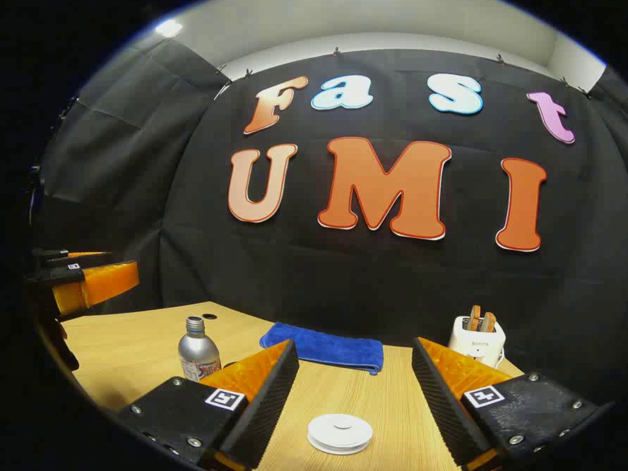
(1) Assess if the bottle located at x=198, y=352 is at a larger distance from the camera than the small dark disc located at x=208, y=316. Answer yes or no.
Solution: no
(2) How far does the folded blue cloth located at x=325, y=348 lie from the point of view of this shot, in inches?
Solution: 21.0 inches
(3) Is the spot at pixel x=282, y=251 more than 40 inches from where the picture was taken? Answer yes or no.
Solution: no
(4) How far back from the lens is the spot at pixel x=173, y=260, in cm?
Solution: 90.5 centimetres
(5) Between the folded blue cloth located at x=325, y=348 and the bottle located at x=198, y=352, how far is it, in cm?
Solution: 39.7 centimetres
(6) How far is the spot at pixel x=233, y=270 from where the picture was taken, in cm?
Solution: 80.6 centimetres
